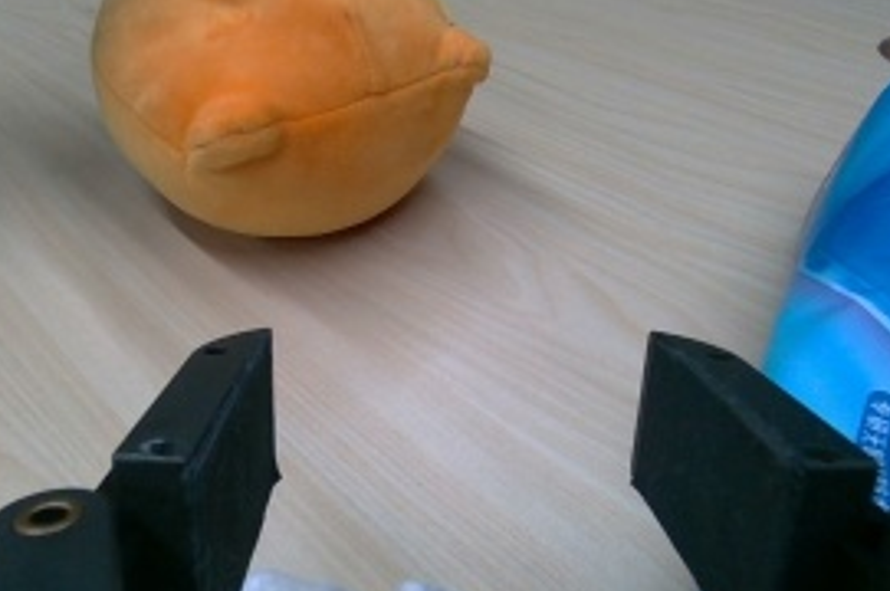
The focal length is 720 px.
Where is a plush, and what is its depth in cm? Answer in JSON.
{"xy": [287, 70], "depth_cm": 22.0}
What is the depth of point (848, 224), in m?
0.176
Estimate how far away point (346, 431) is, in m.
0.213
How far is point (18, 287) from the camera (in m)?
0.274
